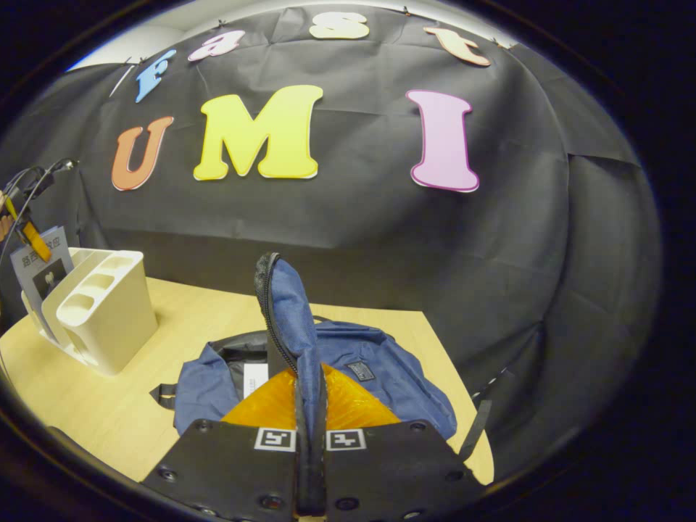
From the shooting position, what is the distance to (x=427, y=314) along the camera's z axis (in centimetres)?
63.5

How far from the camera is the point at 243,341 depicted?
1.250ft

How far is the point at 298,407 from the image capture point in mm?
85

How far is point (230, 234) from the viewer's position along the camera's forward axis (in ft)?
1.867

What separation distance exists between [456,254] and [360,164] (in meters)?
0.325

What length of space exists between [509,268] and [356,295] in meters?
0.433

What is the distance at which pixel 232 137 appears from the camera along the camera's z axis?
0.482m

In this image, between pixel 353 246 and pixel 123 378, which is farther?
pixel 353 246

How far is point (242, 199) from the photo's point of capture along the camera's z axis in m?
0.540

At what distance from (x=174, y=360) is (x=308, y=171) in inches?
21.45

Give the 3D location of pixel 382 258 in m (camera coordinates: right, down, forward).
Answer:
(0.084, -0.009, 0.574)

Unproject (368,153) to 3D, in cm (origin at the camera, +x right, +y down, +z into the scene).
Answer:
(5.5, -27.3, 48.4)

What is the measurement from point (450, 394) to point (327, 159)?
0.609m

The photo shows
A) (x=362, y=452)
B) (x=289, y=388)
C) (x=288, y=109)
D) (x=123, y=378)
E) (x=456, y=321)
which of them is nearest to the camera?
(x=362, y=452)

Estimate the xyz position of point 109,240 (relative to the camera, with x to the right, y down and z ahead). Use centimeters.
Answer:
(-90.9, -13.0, 56.9)

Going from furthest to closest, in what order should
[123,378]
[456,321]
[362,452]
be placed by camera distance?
[456,321] → [123,378] → [362,452]

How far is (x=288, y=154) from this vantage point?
1.633 ft

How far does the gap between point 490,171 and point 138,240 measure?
106.3 cm

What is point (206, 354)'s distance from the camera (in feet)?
1.076

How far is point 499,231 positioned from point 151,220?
3.266 feet

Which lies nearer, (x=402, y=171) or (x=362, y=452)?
(x=362, y=452)

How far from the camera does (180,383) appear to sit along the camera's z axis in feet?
0.852
